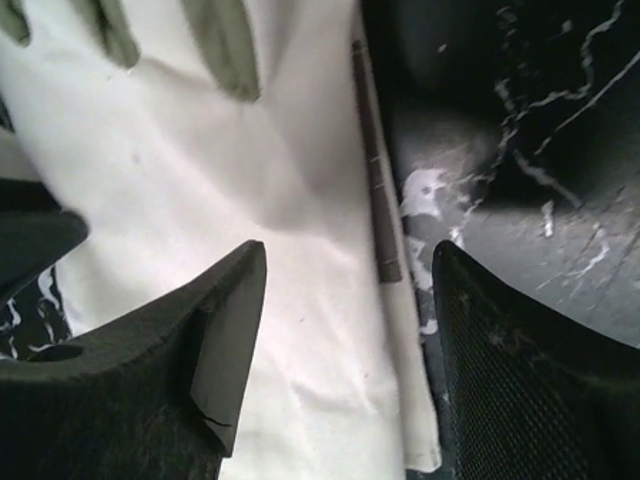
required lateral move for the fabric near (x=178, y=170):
left
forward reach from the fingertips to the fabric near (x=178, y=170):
1 inch
